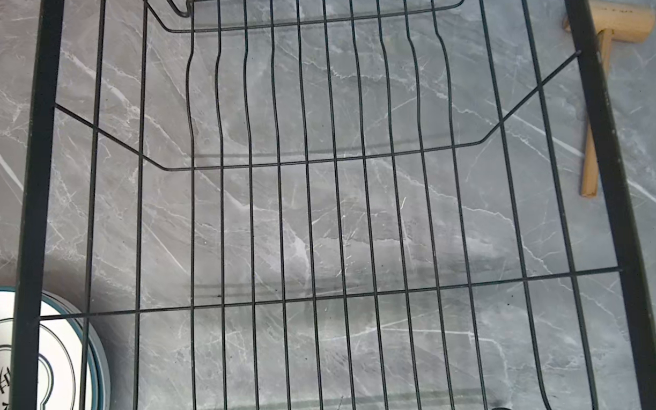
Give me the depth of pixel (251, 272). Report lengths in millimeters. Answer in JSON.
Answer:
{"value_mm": 331}
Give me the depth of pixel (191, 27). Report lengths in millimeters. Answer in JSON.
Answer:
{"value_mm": 391}
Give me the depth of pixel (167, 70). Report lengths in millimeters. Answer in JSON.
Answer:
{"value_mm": 383}
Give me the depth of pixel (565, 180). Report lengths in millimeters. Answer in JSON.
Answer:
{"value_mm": 342}
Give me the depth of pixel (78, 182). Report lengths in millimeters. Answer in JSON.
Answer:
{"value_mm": 362}
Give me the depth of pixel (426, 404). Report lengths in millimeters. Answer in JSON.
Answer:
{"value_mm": 303}
